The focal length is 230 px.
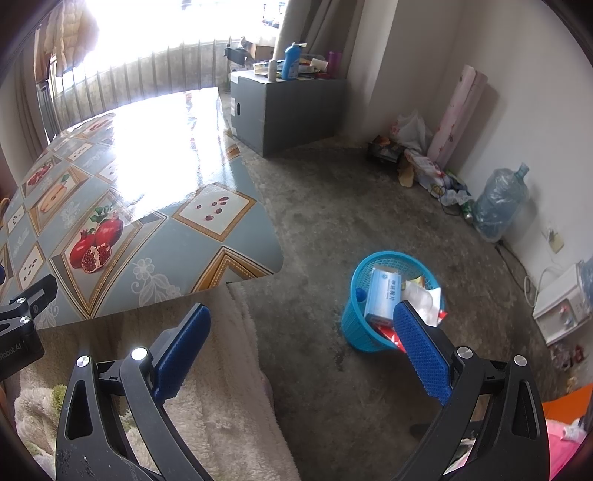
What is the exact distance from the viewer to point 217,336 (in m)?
0.216

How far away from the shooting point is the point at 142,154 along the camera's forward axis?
0.878 ft

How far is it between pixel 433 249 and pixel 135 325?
3.342 feet

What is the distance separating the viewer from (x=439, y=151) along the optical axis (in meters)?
1.152

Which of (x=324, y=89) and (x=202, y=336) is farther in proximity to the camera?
(x=324, y=89)

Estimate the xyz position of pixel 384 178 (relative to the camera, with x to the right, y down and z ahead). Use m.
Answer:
(0.431, -0.350, 1.131)

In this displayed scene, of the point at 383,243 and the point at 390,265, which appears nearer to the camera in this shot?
the point at 390,265

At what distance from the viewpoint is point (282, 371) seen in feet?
1.760

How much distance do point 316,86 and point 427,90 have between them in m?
0.792

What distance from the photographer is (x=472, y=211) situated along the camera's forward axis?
3.397 feet

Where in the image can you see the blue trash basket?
(358, 329)

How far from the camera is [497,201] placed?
0.858 meters

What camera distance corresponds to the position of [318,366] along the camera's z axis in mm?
557

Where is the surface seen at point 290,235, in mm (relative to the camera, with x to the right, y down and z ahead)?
(-47, -31, 813)

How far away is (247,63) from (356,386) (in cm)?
204.6

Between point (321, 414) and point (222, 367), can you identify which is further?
point (321, 414)

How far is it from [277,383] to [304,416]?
116 millimetres

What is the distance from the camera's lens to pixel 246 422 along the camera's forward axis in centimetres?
16.0
